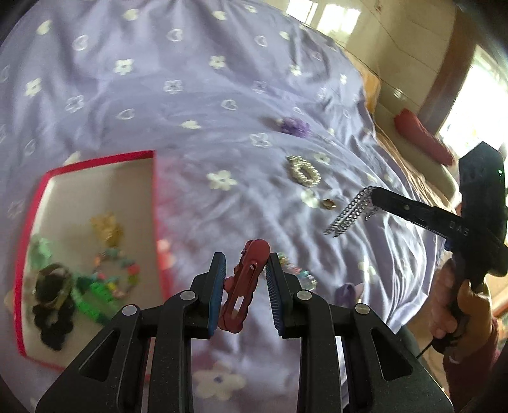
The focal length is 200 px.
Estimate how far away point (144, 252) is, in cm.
19.7
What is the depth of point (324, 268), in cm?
23.0
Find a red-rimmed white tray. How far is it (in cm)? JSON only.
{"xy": [106, 185], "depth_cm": 23.7}
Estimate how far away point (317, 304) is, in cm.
7.0
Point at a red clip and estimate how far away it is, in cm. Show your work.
Position in the image: (238, 286)
Edges: (226, 278), (255, 289)
Span in pixels = sqrt((255 - 226)^2 + (289 - 278)^2) = 31 px
Actual span: about 1.8 cm
Depth = focal length * actual span / span in pixels = 200 * 1.8 / 31 = 11.6 cm
